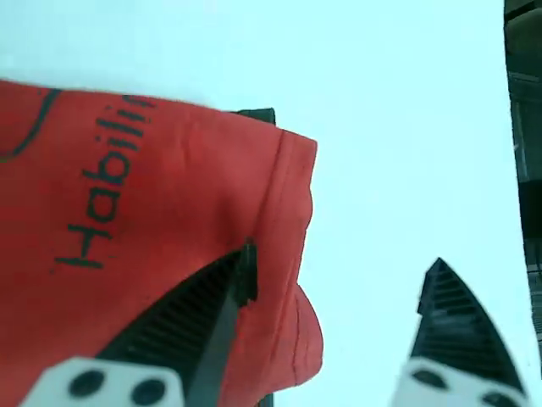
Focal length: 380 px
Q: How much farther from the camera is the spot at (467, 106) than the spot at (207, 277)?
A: approx. 20.6 cm
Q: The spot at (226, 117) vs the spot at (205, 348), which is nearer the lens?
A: the spot at (205, 348)
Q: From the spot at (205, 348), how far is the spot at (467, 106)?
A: approx. 31.0 cm
